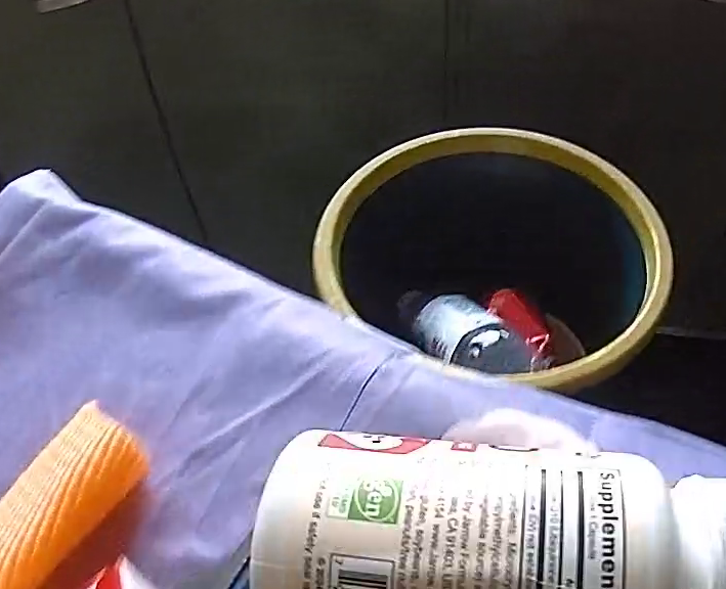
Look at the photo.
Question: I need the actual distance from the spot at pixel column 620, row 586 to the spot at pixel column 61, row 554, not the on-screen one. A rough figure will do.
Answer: 9in

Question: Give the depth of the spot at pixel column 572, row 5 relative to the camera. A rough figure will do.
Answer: 24in

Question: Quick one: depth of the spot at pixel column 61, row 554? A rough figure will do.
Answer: 9in

